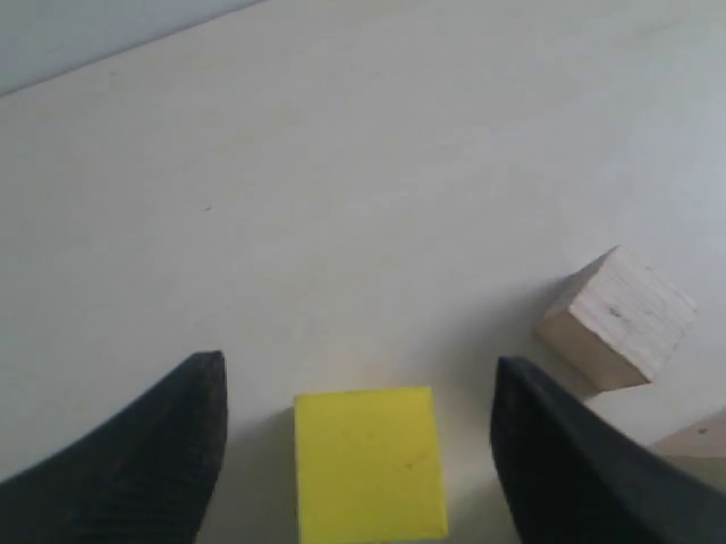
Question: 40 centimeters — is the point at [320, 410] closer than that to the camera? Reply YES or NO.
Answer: YES

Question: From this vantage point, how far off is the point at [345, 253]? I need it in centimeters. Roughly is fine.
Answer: 32 centimeters

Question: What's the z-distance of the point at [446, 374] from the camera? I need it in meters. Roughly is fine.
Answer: 0.30 meters

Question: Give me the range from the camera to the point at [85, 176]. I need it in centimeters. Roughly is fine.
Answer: 33 centimeters

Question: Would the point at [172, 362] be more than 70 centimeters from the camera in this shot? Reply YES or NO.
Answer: NO

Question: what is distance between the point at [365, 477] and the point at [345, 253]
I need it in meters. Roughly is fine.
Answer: 0.13 meters

